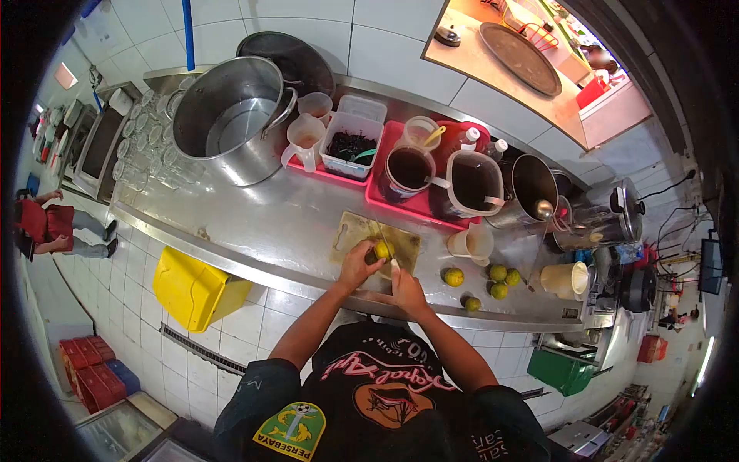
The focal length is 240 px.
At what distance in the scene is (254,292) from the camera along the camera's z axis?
4.399 feet

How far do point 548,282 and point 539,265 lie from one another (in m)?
0.093

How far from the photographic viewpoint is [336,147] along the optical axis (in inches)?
25.93

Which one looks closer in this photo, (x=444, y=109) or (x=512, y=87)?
(x=512, y=87)

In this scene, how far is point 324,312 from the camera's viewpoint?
483 millimetres

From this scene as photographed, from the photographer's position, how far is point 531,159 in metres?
0.626

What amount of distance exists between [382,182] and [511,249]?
0.522 m

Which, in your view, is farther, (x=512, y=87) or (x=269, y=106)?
(x=269, y=106)

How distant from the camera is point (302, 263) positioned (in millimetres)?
641

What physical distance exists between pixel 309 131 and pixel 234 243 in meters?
0.395

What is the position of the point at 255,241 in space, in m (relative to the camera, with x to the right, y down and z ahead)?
(-0.352, 0.051, 0.635)

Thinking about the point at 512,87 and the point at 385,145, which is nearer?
the point at 512,87

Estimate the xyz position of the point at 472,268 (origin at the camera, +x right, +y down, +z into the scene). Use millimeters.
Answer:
(326, 146, 736)

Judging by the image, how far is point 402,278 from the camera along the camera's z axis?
56.8 centimetres

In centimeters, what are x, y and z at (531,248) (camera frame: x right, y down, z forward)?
(58.5, 9.2, 74.6)

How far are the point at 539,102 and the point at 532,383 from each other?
2274 millimetres

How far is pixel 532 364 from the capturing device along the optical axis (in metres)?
1.448

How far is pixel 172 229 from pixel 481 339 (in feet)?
6.218

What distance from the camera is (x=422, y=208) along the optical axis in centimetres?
70.9

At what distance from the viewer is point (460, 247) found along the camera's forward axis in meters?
0.621

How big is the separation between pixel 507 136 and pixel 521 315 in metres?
0.631
